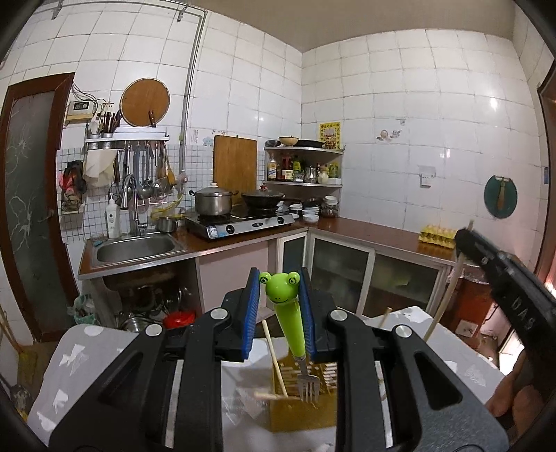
Okay, the spot at pixel column 333, row 109 versus the spot at pixel column 118, row 184: which one's closer to the camera? -> the spot at pixel column 118, row 184
In this picture, how far from the camera is the spot at pixel column 239, row 71 in feet? No need to be exact. -> approx. 5 ft
So how far away from us is the spot at pixel column 153, row 97 in this picture in feet? No need to be exact. -> approx. 4 ft
Say whether the spot at pixel column 243, row 156 is located less than 2 ft from the camera that shot this. (yes/no) -> no
The spot at pixel column 373, row 274 or the spot at pixel column 320, row 128: which one is farther away from the camera? -> the spot at pixel column 320, row 128
I need the actual distance from the spot at pixel column 333, row 109 to the spot at pixel column 373, row 274, not the on-screen one. Report lengths in feet. No need to be exact. -> approx. 5 ft
